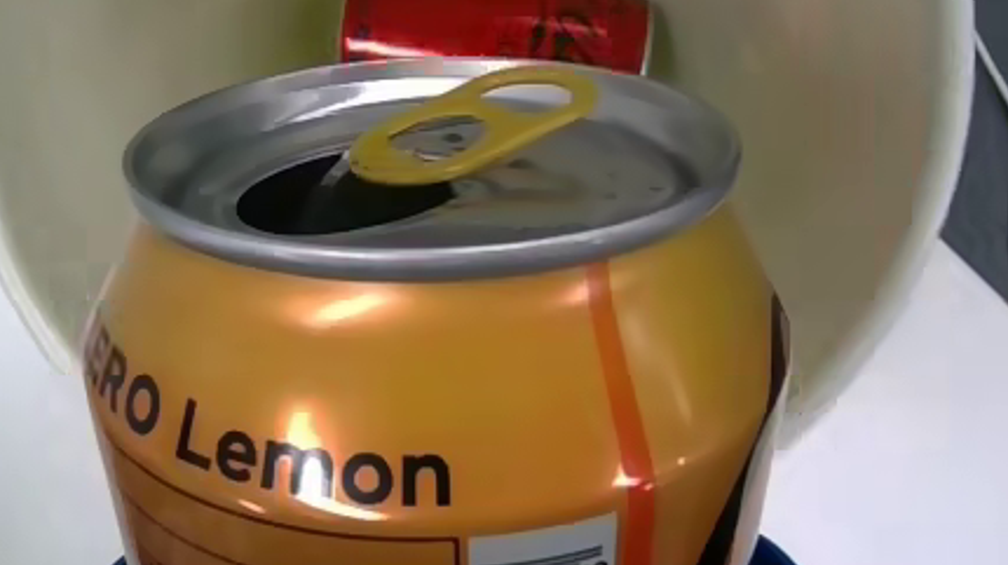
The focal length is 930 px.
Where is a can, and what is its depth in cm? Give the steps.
Location: (385, 3)
Endpoints: (345, 5), (652, 18)
Apparent size = √((652 − 345)² + (18 − 5)²) = 307 px
True size ≈ 11.6 cm
Depth = focal length × true size / apparent size = 930 × 11.6 / 307 = 35.1 cm
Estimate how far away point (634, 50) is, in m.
0.34
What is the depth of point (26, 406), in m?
0.43
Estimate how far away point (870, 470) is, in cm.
43.8
